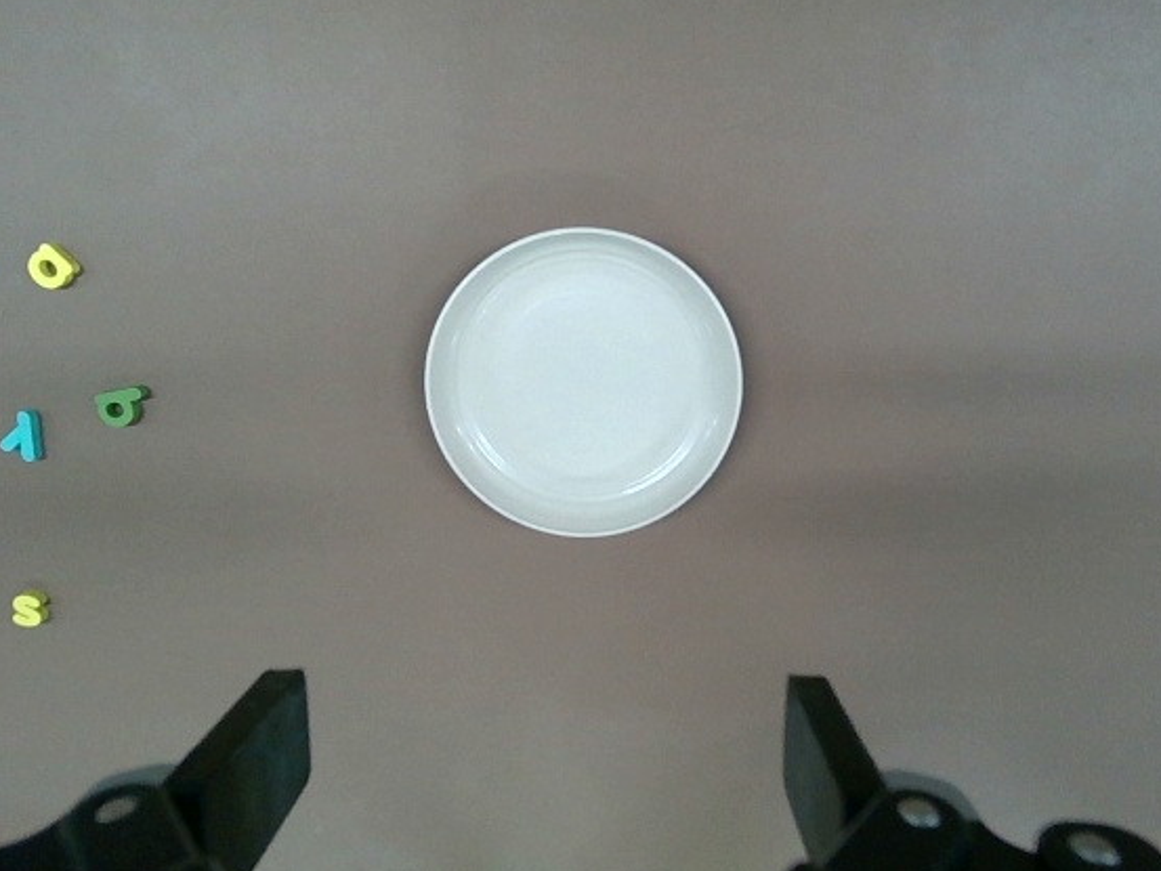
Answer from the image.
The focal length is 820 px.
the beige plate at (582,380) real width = 20.0 centimetres
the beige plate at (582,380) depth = 52.8 centimetres
